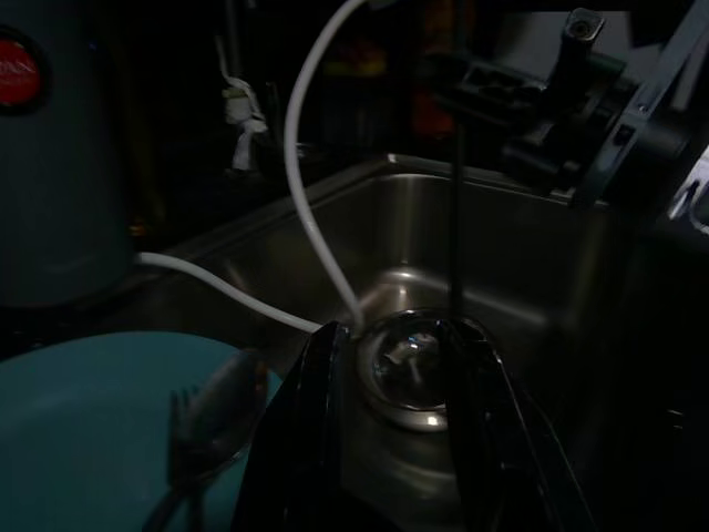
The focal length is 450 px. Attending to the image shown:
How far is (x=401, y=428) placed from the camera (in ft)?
1.667

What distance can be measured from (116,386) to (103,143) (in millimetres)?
177

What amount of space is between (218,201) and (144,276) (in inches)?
5.41

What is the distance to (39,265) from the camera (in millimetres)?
306

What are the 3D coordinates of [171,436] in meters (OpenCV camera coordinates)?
(-0.095, 0.087, 0.226)

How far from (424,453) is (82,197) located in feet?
1.313

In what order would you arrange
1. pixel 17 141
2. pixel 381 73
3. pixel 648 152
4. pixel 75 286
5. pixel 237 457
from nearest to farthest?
pixel 648 152 → pixel 237 457 → pixel 17 141 → pixel 75 286 → pixel 381 73

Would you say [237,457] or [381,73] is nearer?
[237,457]

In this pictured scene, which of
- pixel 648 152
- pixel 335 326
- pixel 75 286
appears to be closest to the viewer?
pixel 335 326

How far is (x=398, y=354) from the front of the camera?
0.565 m

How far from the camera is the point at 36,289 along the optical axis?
31.3 centimetres

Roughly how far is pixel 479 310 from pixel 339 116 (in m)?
0.358

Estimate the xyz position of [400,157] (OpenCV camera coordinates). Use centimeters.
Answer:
(6.5, -16.7, 71.3)

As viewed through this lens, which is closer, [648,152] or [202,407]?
[648,152]

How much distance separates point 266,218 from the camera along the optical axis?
52.0 centimetres

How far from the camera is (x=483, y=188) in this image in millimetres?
635

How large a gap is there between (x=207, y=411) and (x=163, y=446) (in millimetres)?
26

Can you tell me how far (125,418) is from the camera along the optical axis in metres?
0.235

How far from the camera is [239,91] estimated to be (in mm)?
507

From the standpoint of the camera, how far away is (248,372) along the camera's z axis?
0.247m

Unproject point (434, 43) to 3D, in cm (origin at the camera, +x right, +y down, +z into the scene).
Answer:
(11.4, -33.2, 67.8)

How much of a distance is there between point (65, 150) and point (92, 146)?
0.021 meters

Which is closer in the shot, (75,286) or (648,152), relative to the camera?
(648,152)
